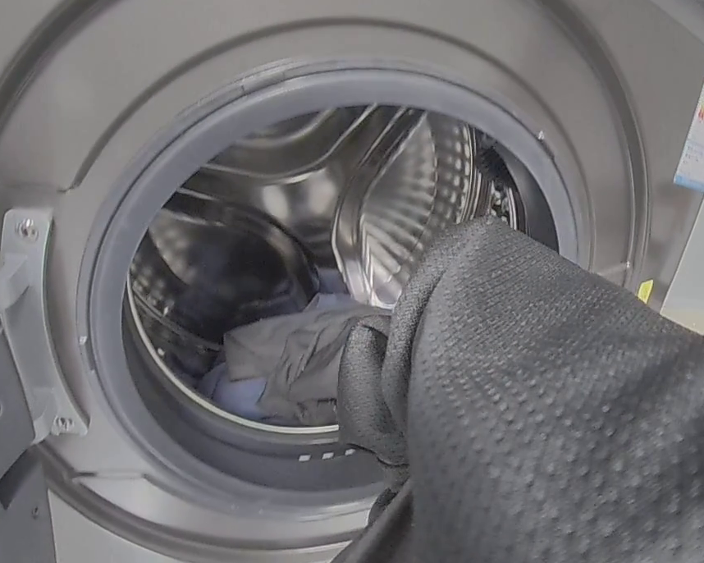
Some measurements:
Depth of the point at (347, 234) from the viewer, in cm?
I'd say 52.7 cm.
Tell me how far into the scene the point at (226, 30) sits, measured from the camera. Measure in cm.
16.8 cm from the camera.
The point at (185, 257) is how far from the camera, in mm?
Depth: 509 mm.
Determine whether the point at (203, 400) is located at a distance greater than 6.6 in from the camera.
Yes.
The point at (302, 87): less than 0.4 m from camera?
Yes.
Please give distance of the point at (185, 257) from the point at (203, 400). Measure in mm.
About 218 mm apart.
